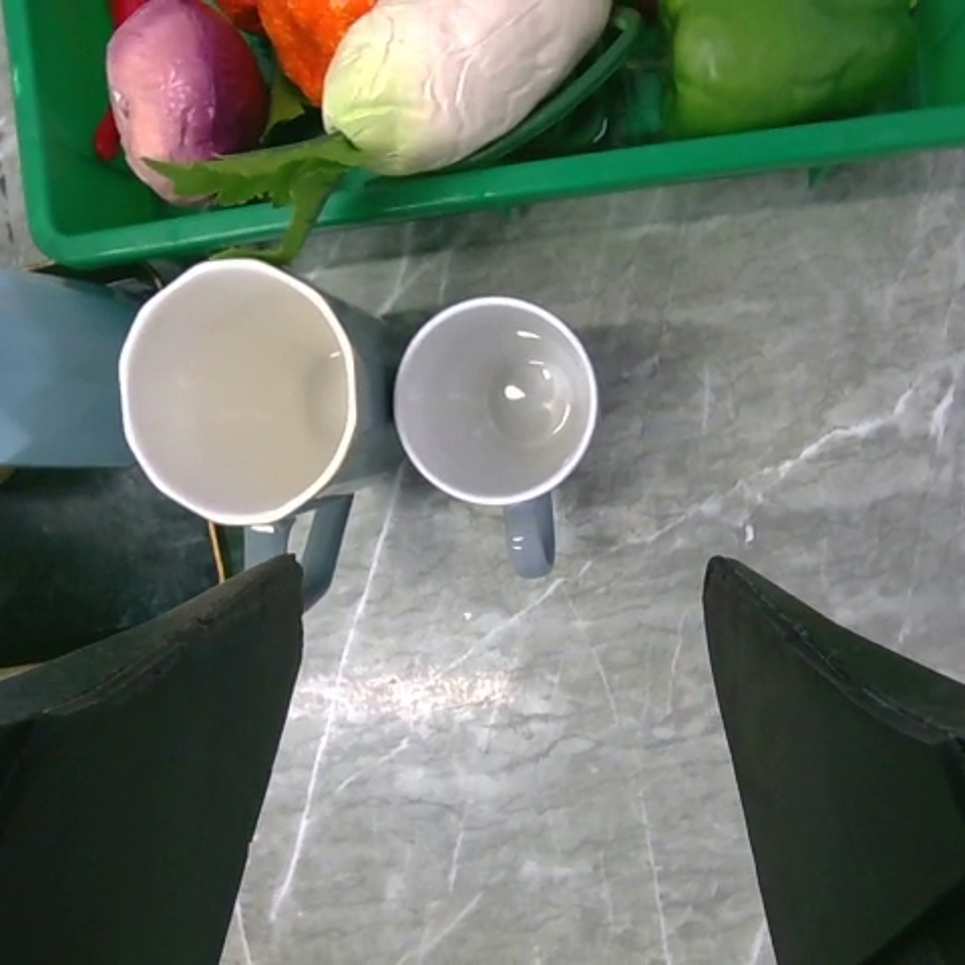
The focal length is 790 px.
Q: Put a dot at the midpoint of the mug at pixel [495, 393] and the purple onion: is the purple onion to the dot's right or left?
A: left
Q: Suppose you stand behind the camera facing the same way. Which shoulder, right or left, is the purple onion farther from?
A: right
